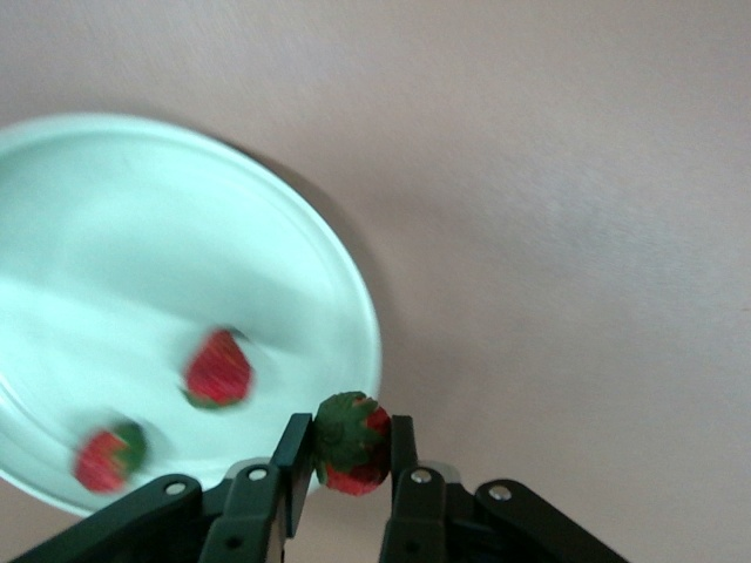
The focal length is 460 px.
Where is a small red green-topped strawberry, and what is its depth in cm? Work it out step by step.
Location: (113, 452)
Endpoints: (89, 438), (132, 473)
Span in pixels = √((132 − 89)² + (473 − 438)²) = 55 px
Physical span ≈ 2.6 cm
Distance = focal length × physical span / span in pixels = 460 × 2.6 / 55 = 21.7 cm
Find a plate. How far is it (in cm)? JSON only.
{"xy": [147, 237], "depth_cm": 19.6}
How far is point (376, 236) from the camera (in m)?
0.21
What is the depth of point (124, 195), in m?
0.19
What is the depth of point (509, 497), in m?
0.11
